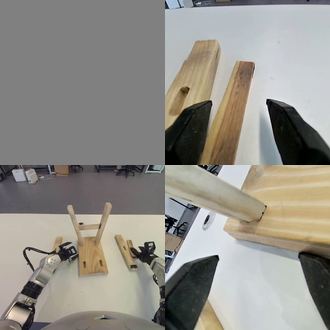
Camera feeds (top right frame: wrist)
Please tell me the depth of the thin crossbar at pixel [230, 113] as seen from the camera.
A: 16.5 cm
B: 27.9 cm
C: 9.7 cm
C
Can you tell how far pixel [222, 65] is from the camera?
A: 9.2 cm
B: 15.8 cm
B
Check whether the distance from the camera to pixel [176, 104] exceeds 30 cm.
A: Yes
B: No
B
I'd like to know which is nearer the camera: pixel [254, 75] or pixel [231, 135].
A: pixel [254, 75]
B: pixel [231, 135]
B
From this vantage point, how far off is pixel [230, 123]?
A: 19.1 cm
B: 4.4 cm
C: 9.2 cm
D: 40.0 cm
C
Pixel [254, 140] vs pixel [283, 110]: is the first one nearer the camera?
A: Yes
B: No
B
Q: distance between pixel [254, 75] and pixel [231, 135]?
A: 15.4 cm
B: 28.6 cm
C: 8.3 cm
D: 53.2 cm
C
